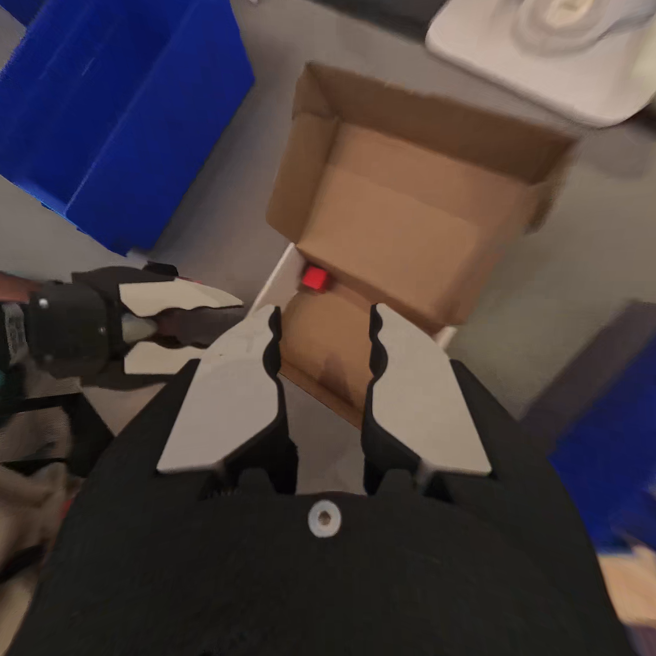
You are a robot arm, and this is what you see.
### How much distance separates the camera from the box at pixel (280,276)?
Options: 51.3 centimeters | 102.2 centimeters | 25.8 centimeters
25.8 centimeters

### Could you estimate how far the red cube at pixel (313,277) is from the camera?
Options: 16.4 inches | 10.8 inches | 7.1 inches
10.8 inches

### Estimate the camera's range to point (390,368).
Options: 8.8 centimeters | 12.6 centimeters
8.8 centimeters

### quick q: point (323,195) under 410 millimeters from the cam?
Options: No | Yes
Yes

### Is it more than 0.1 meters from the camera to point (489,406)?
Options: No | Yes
No

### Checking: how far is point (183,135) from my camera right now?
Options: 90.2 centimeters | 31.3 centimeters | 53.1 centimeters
31.3 centimeters

